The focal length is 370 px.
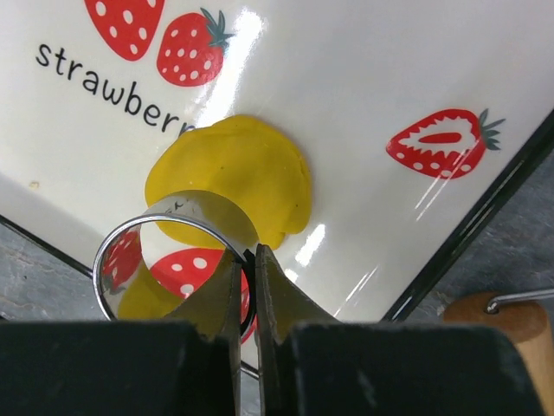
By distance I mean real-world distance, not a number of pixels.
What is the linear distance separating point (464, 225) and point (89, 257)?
0.20m

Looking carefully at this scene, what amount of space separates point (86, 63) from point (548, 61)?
0.21m

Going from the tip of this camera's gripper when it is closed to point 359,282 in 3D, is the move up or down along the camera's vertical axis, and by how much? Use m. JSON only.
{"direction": "down", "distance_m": 0.021}

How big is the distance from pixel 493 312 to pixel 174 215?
0.473 ft

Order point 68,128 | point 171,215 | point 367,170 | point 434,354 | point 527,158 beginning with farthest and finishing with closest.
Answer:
point 68,128 → point 367,170 → point 527,158 → point 171,215 → point 434,354

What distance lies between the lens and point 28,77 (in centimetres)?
19.6

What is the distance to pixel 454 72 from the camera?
0.16 meters

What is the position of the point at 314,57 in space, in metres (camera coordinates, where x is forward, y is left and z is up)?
(0.166, -0.016, 0.066)

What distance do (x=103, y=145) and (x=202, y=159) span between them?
0.204 ft

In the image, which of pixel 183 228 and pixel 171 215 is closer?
pixel 171 215

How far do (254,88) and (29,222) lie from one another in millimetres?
161

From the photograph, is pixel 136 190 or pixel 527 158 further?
pixel 136 190

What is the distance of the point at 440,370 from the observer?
0.03 m

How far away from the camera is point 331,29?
161 mm

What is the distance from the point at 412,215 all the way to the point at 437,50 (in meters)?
0.07

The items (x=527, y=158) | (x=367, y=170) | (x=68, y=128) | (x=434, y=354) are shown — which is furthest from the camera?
(x=68, y=128)

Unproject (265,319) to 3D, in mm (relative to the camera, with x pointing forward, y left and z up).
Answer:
(77, 3, -23)

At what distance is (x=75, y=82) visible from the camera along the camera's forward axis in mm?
192

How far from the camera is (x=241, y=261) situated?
12.0 centimetres

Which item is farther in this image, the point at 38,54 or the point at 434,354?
the point at 38,54

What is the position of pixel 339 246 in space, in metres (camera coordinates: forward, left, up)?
(0.192, -0.032, -0.020)

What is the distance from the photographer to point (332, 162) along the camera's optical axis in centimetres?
18.0

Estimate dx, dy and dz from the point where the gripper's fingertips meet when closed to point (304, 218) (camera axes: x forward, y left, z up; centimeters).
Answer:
(3.6, -2.3, 1.2)

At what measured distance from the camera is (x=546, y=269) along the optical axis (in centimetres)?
18.0

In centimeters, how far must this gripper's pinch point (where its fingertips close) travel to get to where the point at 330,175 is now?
5.9

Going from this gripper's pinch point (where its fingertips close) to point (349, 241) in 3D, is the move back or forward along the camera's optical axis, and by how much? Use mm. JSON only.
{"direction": "forward", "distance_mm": 41}

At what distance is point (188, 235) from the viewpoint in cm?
20.6
